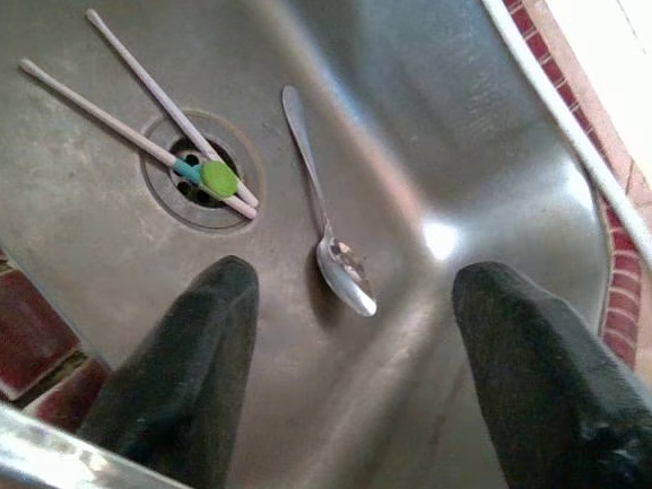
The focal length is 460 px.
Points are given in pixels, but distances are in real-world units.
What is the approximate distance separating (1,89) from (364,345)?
0.840 ft

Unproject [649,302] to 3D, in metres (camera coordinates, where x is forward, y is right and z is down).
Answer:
(0.281, 0.200, 0.036)

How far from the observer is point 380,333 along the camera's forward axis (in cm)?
32.1

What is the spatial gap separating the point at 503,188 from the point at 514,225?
2.8cm

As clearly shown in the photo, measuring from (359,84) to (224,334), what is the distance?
1.031 feet

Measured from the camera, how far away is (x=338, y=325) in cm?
31.1

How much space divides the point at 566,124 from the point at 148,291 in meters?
0.271

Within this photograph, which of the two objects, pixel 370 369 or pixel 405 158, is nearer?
pixel 370 369

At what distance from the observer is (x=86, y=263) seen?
0.741ft

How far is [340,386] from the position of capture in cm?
29.1

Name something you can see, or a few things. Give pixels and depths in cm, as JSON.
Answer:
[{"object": "green clip", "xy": [219, 178], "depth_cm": 28.2}, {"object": "drain", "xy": [185, 190], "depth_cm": 27.3}, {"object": "spoon", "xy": [342, 277], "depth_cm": 30.9}]

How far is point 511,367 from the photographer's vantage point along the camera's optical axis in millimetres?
76

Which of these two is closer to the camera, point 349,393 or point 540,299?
point 540,299

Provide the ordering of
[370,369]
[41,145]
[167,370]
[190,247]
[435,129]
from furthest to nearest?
1. [435,129]
2. [370,369]
3. [190,247]
4. [41,145]
5. [167,370]

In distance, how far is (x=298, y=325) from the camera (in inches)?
11.60

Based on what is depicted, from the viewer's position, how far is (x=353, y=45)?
33.8 centimetres

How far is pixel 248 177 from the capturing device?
304 millimetres

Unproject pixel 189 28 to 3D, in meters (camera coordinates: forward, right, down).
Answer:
(0.303, -0.092, -0.145)
